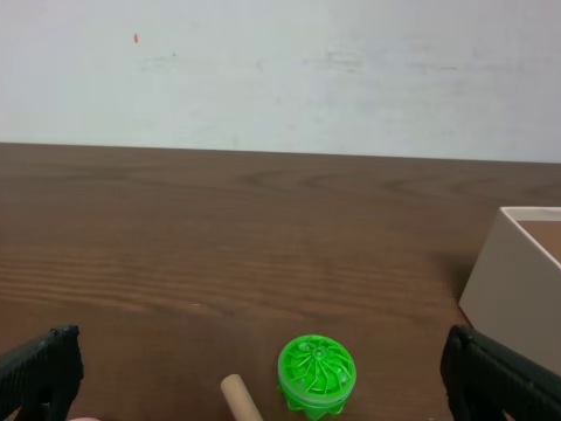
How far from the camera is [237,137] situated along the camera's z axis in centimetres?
59.7

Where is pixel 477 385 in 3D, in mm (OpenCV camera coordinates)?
(42, 37, 83)

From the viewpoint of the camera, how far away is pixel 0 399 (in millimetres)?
64

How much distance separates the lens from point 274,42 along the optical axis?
1.725ft

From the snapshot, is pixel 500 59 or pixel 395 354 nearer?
pixel 395 354

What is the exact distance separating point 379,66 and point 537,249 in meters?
0.380

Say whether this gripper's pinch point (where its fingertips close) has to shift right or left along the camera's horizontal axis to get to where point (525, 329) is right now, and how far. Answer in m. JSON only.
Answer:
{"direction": "right", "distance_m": 0.164}

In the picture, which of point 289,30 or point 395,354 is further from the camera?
point 289,30

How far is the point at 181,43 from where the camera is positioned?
52.3 centimetres

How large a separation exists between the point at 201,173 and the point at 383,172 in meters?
0.265

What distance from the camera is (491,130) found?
0.598m

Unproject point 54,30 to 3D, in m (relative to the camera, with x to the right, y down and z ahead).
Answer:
(-0.319, -0.253, 0.510)

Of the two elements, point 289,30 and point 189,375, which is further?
point 289,30

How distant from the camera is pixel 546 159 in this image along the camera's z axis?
2.051 ft

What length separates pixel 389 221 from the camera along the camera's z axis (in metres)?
0.456

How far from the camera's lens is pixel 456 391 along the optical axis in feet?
0.300

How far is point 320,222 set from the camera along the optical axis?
445 millimetres

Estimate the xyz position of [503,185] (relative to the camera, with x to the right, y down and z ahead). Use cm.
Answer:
(31.3, -3.6, 55.4)

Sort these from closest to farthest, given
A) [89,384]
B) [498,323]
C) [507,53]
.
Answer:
[89,384]
[498,323]
[507,53]

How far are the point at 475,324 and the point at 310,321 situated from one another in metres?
0.132

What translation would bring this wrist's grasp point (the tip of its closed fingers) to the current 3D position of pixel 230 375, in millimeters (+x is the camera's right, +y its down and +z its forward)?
(-26, 76, 156)

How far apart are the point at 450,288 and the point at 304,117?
0.330m

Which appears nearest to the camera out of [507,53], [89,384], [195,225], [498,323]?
[89,384]

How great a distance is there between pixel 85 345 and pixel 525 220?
0.337 meters

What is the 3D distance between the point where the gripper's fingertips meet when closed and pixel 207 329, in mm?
223

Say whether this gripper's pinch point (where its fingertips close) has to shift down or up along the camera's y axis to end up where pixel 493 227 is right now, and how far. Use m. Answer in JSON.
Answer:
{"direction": "up", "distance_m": 0.021}

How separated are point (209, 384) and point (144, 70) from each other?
0.454m
